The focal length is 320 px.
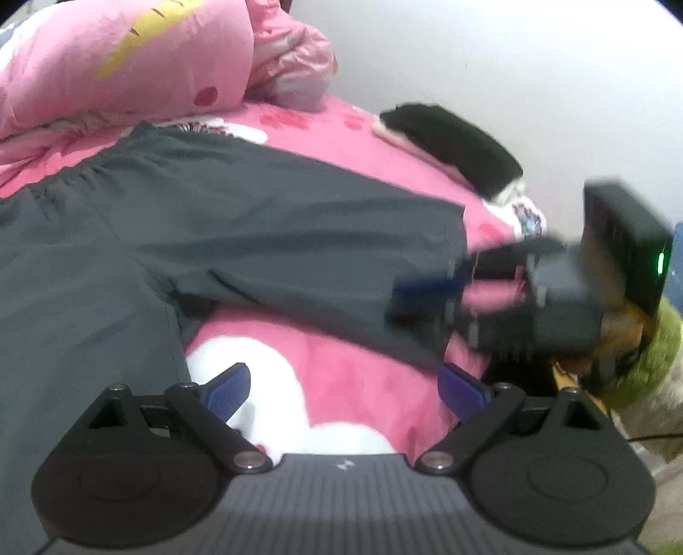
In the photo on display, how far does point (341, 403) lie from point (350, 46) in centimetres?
168.8

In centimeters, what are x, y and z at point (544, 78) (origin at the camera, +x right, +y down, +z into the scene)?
(82.9, -89.1, 90.8)

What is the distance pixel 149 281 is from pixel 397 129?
535mm

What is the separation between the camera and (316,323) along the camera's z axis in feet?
0.698

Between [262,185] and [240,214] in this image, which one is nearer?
[240,214]

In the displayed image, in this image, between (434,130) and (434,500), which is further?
(434,130)

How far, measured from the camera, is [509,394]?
8.4 centimetres

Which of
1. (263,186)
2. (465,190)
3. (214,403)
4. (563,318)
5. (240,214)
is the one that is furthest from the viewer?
(465,190)

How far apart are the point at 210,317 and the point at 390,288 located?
0.135 m

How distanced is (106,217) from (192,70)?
32.8 centimetres

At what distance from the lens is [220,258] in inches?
9.21

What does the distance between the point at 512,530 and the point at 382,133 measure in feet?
2.084

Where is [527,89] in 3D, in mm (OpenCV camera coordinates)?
(774, -860, 985)

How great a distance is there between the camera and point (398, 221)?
0.330 meters

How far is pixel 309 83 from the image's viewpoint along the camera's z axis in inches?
21.99

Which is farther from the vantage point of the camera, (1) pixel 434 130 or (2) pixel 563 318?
(1) pixel 434 130

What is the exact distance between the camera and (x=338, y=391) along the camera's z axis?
18.5cm

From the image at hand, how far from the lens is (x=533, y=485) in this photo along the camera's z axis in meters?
0.047

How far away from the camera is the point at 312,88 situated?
0.574m

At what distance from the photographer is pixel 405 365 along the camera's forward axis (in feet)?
0.695

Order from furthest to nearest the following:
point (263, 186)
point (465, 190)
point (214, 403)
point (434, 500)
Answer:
point (465, 190)
point (263, 186)
point (214, 403)
point (434, 500)

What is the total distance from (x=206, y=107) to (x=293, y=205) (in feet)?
1.168

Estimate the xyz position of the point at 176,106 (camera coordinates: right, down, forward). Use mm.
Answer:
(-289, -320, 423)
